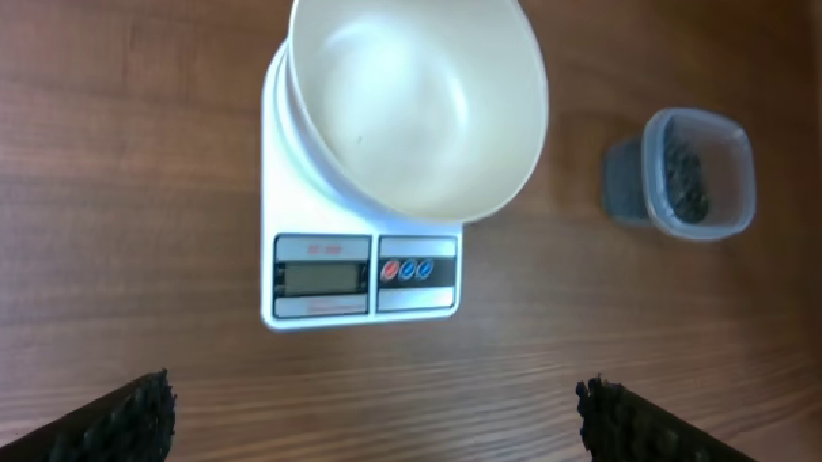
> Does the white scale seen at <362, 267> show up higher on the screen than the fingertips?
yes
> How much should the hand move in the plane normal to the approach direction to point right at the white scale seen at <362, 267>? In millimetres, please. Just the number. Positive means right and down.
(-18, 76)
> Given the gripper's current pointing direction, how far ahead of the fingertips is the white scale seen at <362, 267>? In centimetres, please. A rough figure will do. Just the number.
20
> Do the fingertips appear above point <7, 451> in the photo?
yes
